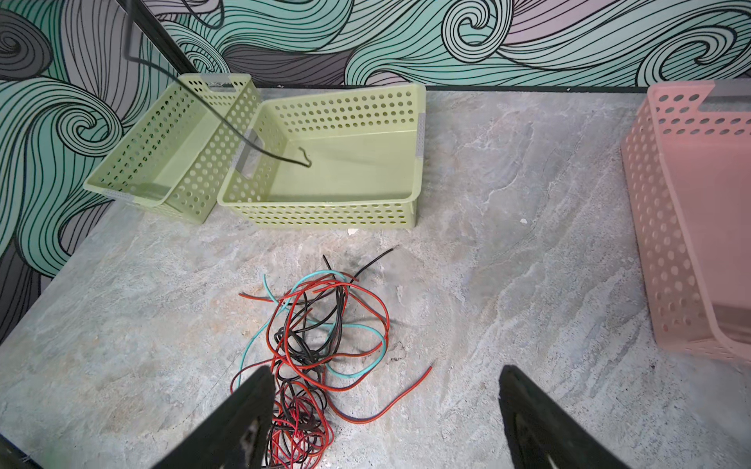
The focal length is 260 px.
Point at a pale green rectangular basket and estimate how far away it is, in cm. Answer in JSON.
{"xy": [358, 131], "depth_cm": 50.1}
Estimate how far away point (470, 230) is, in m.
0.380
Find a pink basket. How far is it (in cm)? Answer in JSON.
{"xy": [687, 163], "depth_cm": 34.6}
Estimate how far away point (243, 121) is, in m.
0.541
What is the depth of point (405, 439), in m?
0.284
